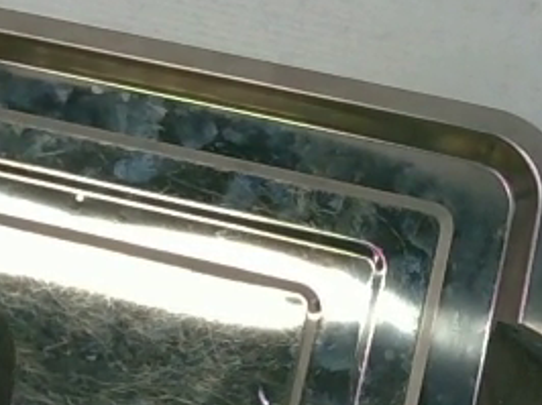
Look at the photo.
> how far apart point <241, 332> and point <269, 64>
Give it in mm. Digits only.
111
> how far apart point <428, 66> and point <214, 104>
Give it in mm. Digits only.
90
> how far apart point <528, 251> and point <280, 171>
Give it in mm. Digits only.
102
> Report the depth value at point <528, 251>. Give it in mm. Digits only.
310
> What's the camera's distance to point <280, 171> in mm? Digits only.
328
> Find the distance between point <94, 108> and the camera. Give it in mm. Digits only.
339
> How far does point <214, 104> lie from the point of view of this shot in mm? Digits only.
336
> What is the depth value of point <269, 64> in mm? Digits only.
334
